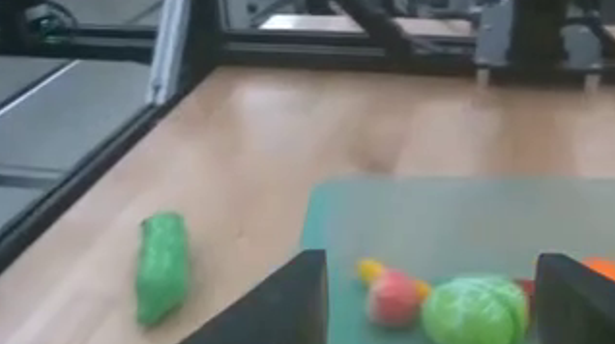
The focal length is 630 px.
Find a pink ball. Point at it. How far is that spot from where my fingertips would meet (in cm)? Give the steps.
Where the fingertips would meet: pixel (432, 296), depth ≈ 10.9 cm
Pink ball: pixel (393, 308), depth ≈ 34.0 cm
Ahead = object depth - fingertip depth = 34.0 - 10.9 = 23.1 cm
Right of the fingertips ≈ 0.1 cm
Down from the fingertips ≈ 4.6 cm
Distance = √(ahead² + right² + down²) = √(23.1² + 0.1² + 4.6²) = 23.6 cm
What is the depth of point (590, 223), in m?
0.359
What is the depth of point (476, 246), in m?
0.375
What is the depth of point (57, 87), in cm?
288.2
